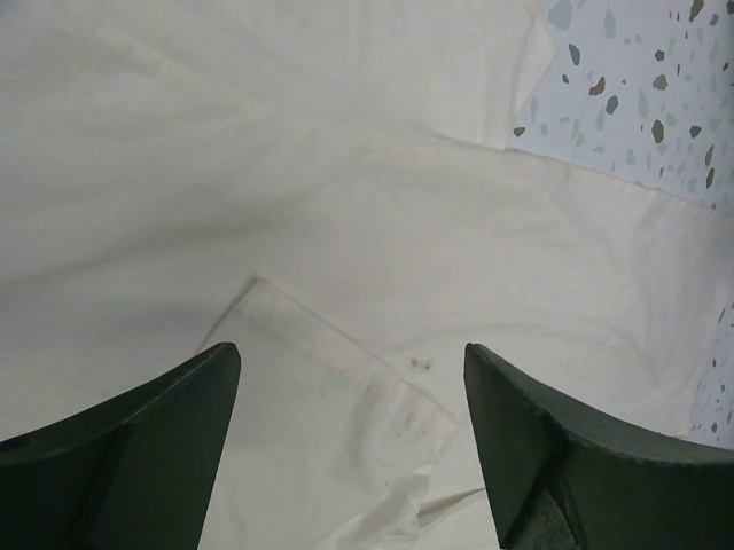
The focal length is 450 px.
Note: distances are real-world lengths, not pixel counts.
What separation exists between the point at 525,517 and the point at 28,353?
0.188 meters

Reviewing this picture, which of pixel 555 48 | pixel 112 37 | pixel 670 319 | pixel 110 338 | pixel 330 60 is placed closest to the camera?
pixel 112 37

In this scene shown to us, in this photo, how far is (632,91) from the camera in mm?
340

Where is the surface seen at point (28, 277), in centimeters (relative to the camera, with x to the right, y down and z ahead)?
(-13.3, 0.0, 16.9)

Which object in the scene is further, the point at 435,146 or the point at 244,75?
the point at 435,146

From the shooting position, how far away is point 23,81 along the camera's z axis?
15.7 centimetres

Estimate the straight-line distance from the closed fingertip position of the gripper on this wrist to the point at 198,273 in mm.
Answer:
93

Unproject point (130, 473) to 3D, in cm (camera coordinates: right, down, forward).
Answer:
(-4.4, 3.5, 8.0)

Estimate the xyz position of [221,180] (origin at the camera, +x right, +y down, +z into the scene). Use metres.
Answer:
(-0.068, -0.044, 0.199)

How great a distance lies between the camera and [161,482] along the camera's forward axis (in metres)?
0.092

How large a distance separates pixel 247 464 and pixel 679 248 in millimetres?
429

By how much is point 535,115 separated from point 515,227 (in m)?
0.074

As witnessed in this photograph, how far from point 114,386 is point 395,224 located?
158 millimetres

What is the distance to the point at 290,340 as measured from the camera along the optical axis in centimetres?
23.2

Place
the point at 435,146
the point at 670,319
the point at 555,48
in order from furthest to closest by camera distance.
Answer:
1. the point at 670,319
2. the point at 555,48
3. the point at 435,146

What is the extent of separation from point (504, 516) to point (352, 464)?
0.179 meters

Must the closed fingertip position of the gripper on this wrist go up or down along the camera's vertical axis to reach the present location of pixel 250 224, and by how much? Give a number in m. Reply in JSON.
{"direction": "up", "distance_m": 0.050}

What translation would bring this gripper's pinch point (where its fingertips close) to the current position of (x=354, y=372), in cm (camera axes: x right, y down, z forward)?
(-0.3, 3.0, 10.9)

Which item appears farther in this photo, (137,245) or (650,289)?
(650,289)

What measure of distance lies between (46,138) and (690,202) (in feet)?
1.621

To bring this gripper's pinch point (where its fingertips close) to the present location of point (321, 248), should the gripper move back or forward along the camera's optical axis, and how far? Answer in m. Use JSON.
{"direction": "forward", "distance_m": 0.083}

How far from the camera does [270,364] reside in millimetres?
229

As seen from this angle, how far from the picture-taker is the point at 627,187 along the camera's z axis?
0.361 metres

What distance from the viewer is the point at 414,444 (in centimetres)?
29.4

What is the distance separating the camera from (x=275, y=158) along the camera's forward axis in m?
0.209

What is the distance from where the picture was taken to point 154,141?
18.2cm
